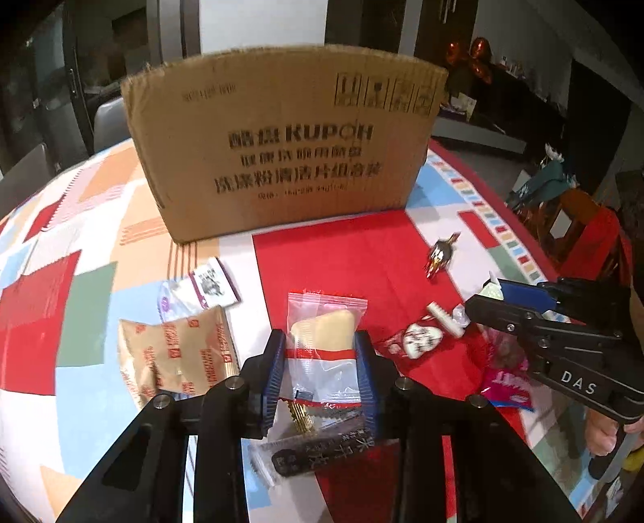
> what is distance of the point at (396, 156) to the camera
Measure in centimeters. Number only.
19.3
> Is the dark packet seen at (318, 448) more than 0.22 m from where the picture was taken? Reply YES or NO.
NO.
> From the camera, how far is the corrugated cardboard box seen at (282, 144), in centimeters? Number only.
16.0
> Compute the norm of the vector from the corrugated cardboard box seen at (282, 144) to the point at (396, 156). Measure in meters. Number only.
0.097
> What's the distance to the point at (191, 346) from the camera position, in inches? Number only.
4.9
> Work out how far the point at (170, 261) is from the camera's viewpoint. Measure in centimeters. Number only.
19.3
